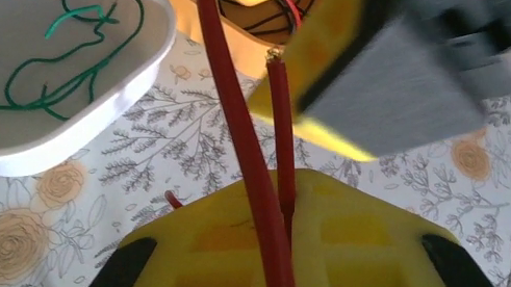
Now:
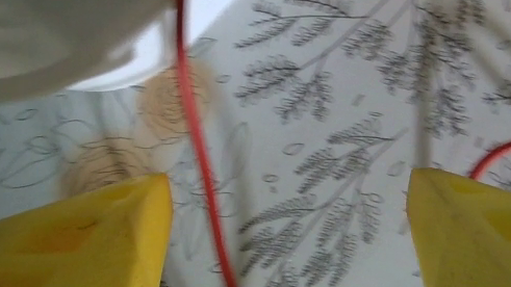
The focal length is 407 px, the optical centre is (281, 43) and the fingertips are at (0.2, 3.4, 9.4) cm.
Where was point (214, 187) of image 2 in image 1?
[82, 232]
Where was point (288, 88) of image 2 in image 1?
[130, 175]
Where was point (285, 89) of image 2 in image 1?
[128, 175]
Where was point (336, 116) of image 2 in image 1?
[156, 189]
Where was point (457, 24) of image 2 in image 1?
[219, 141]
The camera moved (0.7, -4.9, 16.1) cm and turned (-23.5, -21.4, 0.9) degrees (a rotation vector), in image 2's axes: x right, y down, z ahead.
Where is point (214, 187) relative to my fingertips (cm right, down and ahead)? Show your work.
Same point in image 1: (82, 232)
Lens distortion: small
With the camera's turn undone = (82, 232) rotated by (23.5, 21.4, -0.9) degrees = (260, 45)
Parallax in y = 45 - 187 = -142 px
Pixels from centre = 45 - 43 = 2 px
Depth = (focal length × move down - pixels from centre × move ahead) / parallax = (407 × (-4.9) - 2 × 16.1) / (-142) = (-1994.3 - 32.2) / (-142) = -2026.5 / (-142) = 14.3 cm
Right of the camera = (x - centre x) × depth / focal length = (214 - 281) × 14.3 / 407 = -2.4 cm
Down from the camera = (y - centre y) × depth / focal length = (187 - 43) × 14.3 / 407 = 5.1 cm
Offset = (right, down, depth) - fingertips = (-2.4, 5.1, 14.3) - (0.2, 3.4, 9.4) = (-2.6, 1.7, 4.9) cm
Between the fingers? no
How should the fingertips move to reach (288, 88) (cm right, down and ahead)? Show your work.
Same point in image 1: (130, 175)
Lens distortion: small
With the camera's turn undone = (130, 175) rotated by (23.5, 21.4, -0.9) degrees = (294, 0)
Parallax in y = 0 - 88 = -88 px
Pixels from centre = 0 - 43 = -43 px
Depth = (focal length × move down - pixels from centre × move ahead) / parallax = (407 × (-4.9) - (-43) × 16.1) / (-88) = (-1994.3 - (-692.3)) / (-88) = -1302 / (-88) = 14.8 cm
Right of the camera = (x - centre x) × depth / focal length = (288 - 281) × 14.8 / 407 = 0.3 cm
Down from the camera = (y - centre y) × depth / focal length = (88 - 43) × 14.8 / 407 = 1.6 cm
Offset = (right, down, depth) - fingertips = (0.3, 1.6, 14.8) - (0.2, 3.4, 9.4) = (0.1, -1.8, 5.4) cm
Between the fingers? no
